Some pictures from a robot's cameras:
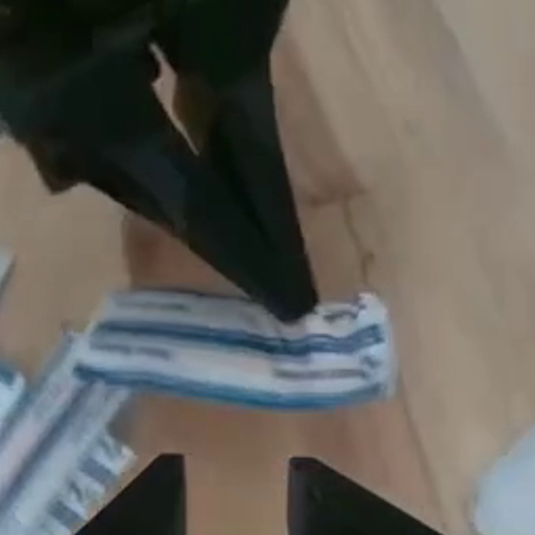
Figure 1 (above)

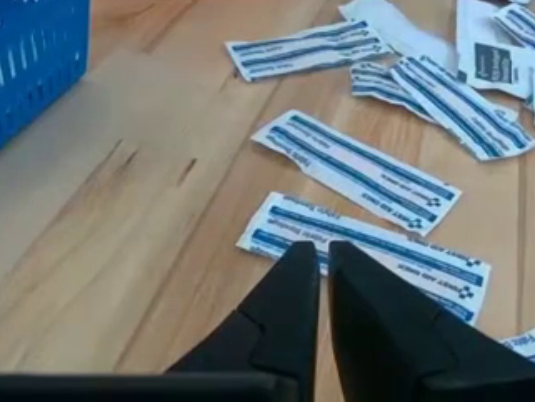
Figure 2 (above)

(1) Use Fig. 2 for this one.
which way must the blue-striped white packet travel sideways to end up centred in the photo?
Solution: Left.
